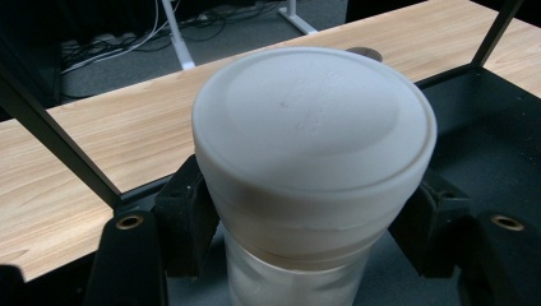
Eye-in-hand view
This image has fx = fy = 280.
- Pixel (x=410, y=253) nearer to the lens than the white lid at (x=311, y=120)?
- no
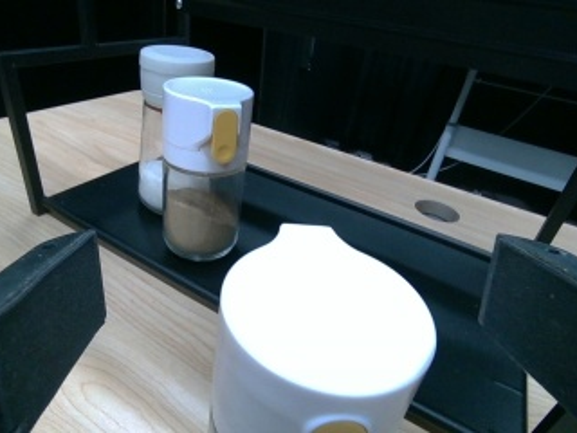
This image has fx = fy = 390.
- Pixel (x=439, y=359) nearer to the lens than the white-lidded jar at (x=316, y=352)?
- no
